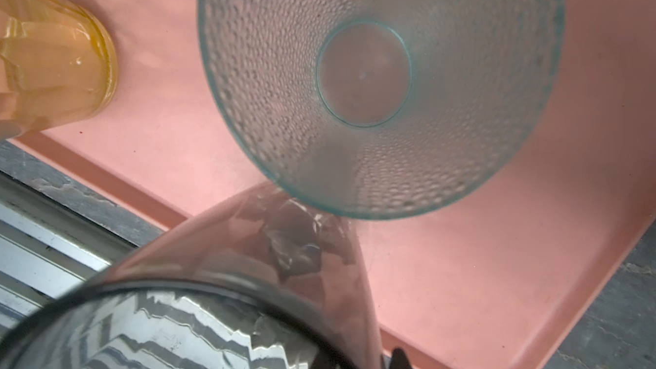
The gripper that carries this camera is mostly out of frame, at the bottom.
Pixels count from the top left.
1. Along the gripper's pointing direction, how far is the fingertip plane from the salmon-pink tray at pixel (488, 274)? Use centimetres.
The salmon-pink tray at pixel (488, 274) is 9.6 cm ahead.
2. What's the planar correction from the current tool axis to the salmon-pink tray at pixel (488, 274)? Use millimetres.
Aligning the claw with the salmon-pink tray at pixel (488, 274) in the gripper's own frame takes 82 mm to the right and 59 mm down.
